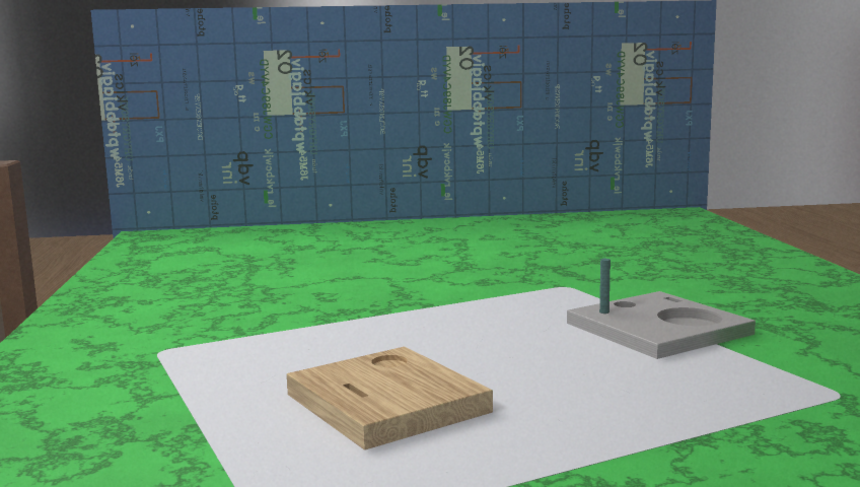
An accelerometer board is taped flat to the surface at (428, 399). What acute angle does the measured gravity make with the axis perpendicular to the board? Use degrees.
0
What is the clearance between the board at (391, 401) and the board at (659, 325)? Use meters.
0.170
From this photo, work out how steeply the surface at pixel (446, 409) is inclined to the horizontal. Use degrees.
89
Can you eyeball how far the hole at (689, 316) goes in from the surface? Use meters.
0.010
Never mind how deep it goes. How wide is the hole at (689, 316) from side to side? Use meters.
0.055
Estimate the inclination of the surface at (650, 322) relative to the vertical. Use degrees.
90
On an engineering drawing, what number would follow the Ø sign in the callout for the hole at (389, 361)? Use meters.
0.027
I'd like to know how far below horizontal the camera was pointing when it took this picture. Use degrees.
12
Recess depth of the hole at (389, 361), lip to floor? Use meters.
0.004
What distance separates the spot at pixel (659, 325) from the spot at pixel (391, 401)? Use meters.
0.276
